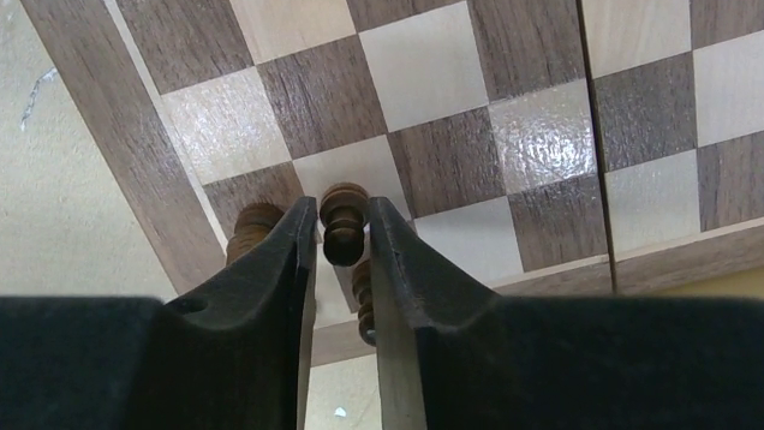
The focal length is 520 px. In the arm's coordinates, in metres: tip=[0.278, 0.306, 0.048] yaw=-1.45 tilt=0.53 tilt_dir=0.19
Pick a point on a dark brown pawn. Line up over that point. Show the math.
Dark brown pawn: at (344, 202)
Going straight down, the gripper lands at: (343, 206)
Gap right in the picture ≈ 0.000 m
Gap up in the picture ≈ -0.001 m
Picture right, in the arm's axes = (cos(yaw), sin(yaw)) = (cos(-1.45), sin(-1.45)) = (0.121, -0.993)
Picture up, in the arm's axes = (-sin(yaw), cos(yaw)) = (0.993, 0.121)
Move = gap right × picture right + gap up × picture up = 0.000 × (0.121, -0.993) + (-0.001) × (0.993, 0.121) = (-0.001, 0.000) m
New position = tip + move = (0.278, 0.306) + (-0.001, 0.000) = (0.277, 0.306) m
Distance to move = √((-0.001)² + 0.000²) = 0.001 m
Lined up to begin with (within 0.02 m)? 0.001 < 0.02, so yes
